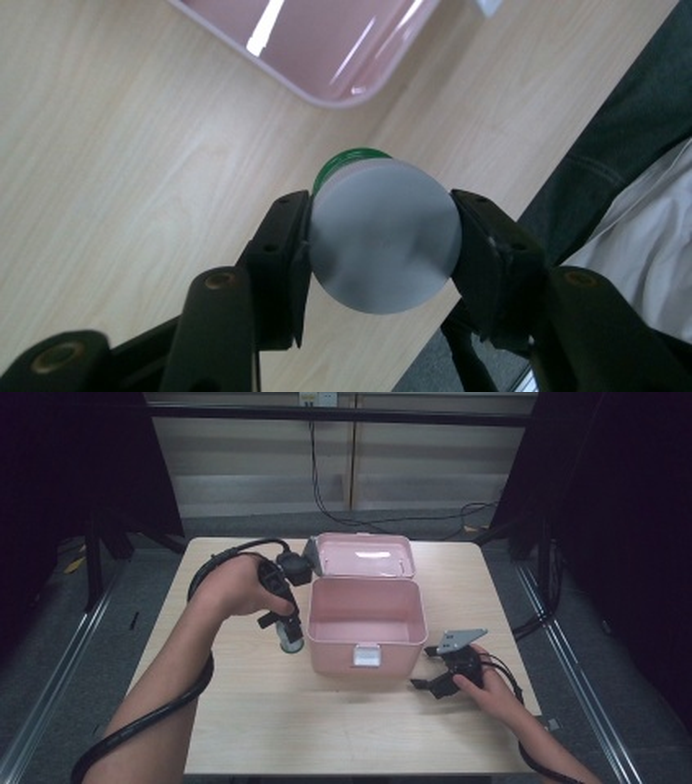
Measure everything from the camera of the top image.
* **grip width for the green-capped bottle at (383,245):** 4.0 cm
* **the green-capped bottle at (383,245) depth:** 9.2 cm
